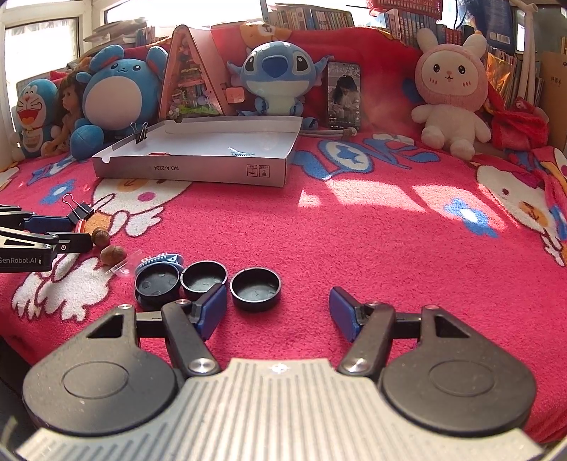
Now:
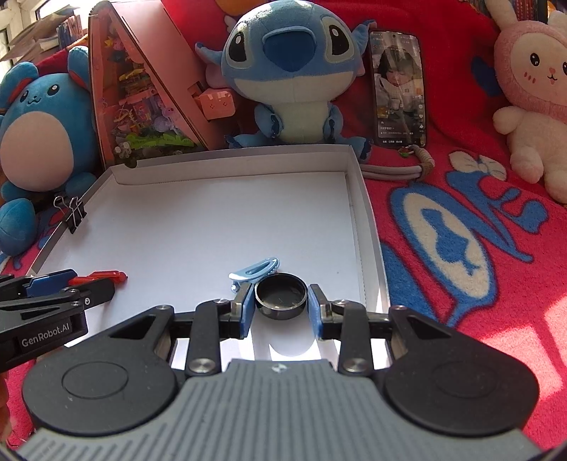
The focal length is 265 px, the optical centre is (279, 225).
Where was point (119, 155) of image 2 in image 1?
[170, 116]
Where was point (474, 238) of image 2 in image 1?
[365, 155]
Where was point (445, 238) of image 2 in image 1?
[344, 152]
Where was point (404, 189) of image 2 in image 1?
[331, 140]
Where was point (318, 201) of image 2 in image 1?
[279, 139]
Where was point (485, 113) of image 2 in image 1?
[407, 112]
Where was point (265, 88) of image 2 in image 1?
[261, 86]
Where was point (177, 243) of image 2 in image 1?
[202, 147]
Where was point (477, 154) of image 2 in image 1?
[396, 134]
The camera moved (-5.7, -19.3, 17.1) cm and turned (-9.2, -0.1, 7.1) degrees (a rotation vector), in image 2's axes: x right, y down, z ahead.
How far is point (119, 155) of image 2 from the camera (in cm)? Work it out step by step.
Same point in image 1: (170, 116)
Lens distortion: too large to triangulate
Estimated depth ≈ 29.8 cm
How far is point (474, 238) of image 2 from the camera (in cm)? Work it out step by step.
Same point in image 1: (365, 155)
Lens distortion: too large to triangulate
Estimated depth ≈ 18.6 cm
